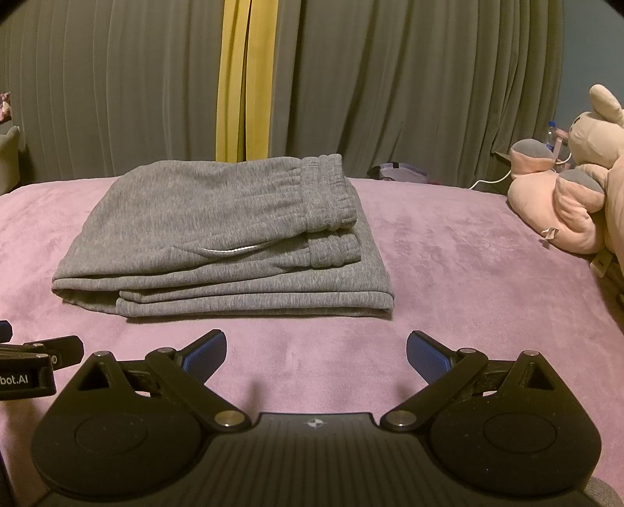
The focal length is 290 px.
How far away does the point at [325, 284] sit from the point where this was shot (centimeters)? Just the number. 27.3
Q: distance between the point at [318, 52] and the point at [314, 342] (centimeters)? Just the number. 124.6
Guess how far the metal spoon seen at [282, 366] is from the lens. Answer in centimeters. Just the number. Not visible
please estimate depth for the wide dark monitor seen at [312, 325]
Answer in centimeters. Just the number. Wide dark monitor not found
